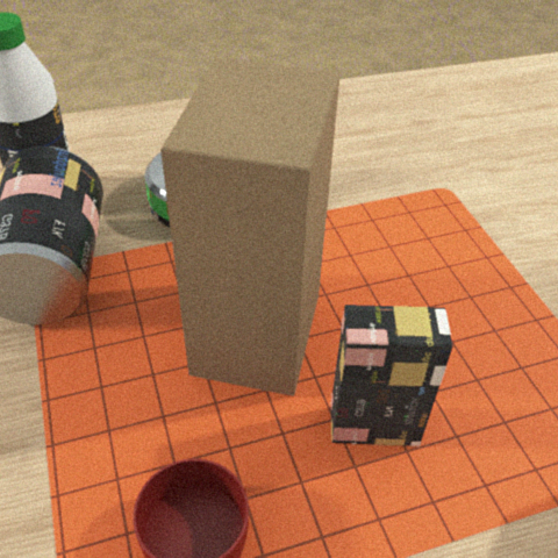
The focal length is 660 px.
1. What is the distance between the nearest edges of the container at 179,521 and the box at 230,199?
6.9 centimetres.
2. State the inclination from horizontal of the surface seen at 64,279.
90 deg.
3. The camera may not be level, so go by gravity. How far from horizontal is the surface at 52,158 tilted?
15 deg.
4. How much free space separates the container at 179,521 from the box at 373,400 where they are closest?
6.5 centimetres.
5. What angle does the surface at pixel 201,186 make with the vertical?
0 deg.
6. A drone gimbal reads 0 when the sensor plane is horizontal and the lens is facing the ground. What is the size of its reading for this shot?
44 deg.
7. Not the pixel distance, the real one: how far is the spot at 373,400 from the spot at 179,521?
12.2 centimetres.
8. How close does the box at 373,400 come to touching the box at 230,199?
2.3 centimetres.
